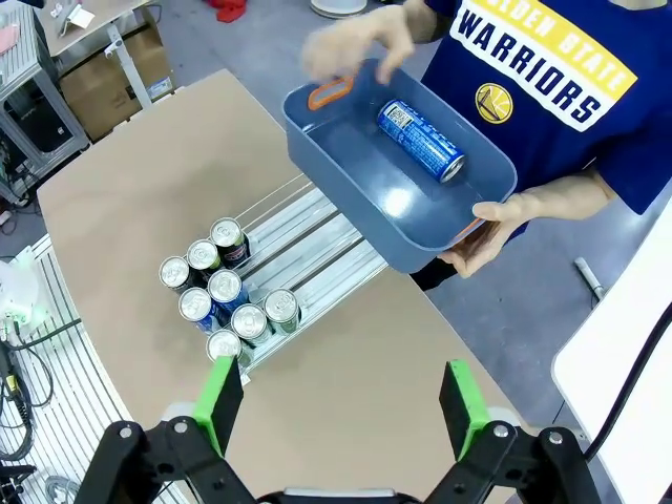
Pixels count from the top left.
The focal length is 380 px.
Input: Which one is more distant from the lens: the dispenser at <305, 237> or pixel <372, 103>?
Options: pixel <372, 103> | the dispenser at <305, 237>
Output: the dispenser at <305, 237>
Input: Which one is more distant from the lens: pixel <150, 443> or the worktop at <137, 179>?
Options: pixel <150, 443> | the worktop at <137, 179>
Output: the worktop at <137, 179>
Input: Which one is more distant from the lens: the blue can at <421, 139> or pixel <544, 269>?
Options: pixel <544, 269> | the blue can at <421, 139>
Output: pixel <544, 269>
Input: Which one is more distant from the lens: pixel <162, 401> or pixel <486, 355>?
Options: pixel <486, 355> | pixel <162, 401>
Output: pixel <486, 355>
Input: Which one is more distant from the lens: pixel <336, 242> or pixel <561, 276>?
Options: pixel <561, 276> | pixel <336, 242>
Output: pixel <561, 276>
